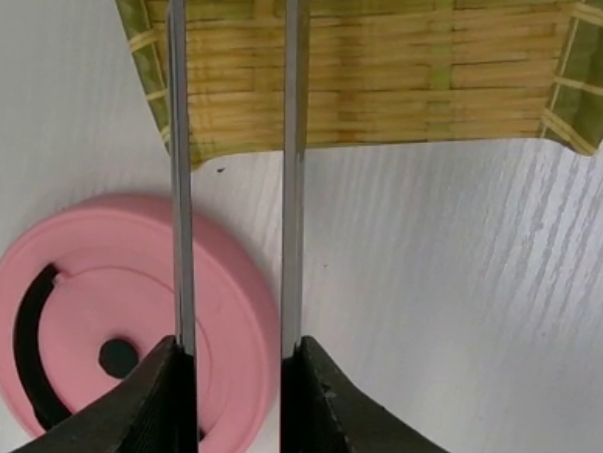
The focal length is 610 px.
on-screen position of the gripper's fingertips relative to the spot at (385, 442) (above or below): above
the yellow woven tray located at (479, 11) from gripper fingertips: 11 cm
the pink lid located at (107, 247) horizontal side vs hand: left
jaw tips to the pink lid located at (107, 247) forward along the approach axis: 7 cm
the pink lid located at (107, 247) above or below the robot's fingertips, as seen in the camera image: above
